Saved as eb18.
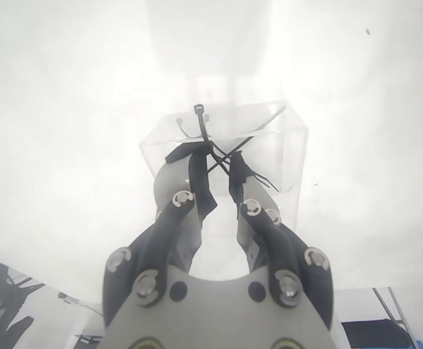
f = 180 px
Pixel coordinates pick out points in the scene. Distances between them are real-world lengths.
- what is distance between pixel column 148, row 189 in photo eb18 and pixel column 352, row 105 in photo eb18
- Close to 19.0 centimeters.
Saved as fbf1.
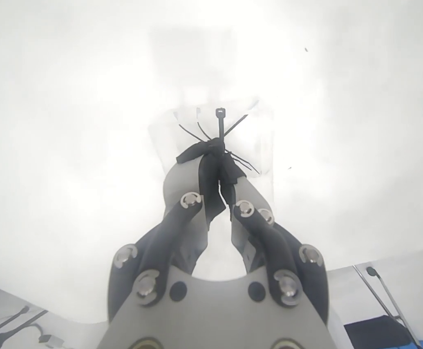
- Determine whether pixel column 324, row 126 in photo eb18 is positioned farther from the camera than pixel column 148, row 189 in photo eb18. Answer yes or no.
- No
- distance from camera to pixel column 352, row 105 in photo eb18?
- Looks like 11.5 centimeters.
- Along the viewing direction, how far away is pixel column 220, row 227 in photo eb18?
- I'd say 22.0 centimeters.
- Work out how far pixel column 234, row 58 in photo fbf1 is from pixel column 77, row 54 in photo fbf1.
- roughly 12.7 centimeters
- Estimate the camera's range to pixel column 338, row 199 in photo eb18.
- Around 16.9 centimeters.
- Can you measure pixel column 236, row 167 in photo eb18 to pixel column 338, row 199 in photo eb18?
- ~12.2 centimeters
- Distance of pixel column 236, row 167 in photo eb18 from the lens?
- Pixel column 236, row 167 in photo eb18 sits about 11.4 centimeters away.
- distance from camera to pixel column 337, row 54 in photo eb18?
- The depth is 9.8 centimeters.
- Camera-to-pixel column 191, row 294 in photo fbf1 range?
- I'd estimate 6.4 centimeters.
